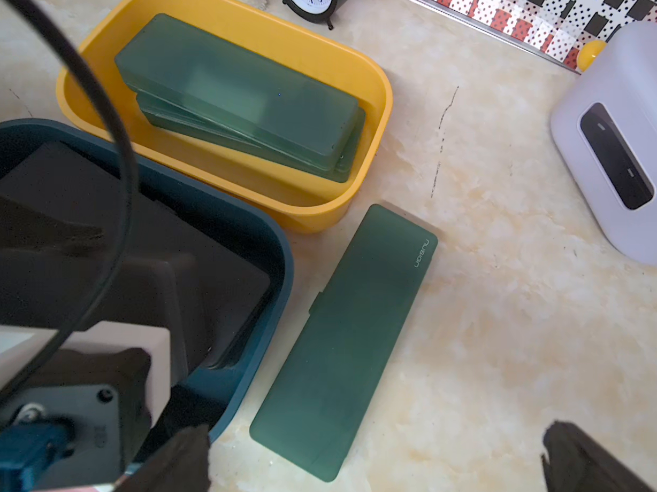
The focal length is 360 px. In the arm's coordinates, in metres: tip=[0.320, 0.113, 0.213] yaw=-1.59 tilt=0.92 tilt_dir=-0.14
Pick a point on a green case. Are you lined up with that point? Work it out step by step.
Green case: pixel (307, 420)
Where the gripper would land if lowered vertically: (336, 443)
Error right in the image ≈ -0.021 m
Error up in the image ≈ 0.014 m
Image right, in the arm's axes = (cos(yaw), sin(yaw)) = (cos(-1.59), sin(-1.59)) = (-0.019, -1.000)
Image up, in the arm's axes = (-sin(yaw), cos(yaw)) = (1.000, -0.019)
Move = error right × image right + error up × image up = -0.021 × (-0.019, -1.000) + 0.014 × (1.000, -0.019) = (0.014, 0.021) m
New position = tip + move = (0.320, 0.113) + (0.014, 0.021) = (0.334, 0.134) m
Length of the move = √(0.014² + 0.021²) = 0.025 m
Lined up (within 0.02 m)? 0.025 ≥ 0.02, so no
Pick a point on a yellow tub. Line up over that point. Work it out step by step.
Yellow tub: pixel (243, 173)
Where the gripper would land if lowered vertically: (336, 443)
Error right in the image ≈ -0.098 m
Error up in the image ≈ 0.214 m
Image right, in the arm's axes = (cos(yaw), sin(yaw)) = (cos(-1.59), sin(-1.59)) = (-0.019, -1.000)
Image up, in the arm's axes = (-sin(yaw), cos(yaw)) = (1.000, -0.019)
Move = error right × image right + error up × image up = -0.098 × (-0.019, -1.000) + 0.214 × (1.000, -0.019) = (0.216, 0.094) m
New position = tip + move = (0.320, 0.113) + (0.216, 0.094) = (0.536, 0.207) m
Length of the move = √(0.216² + 0.094²) = 0.236 m
Lined up before the move (within 0.02 m)? 0.236 ≥ 0.02, so no
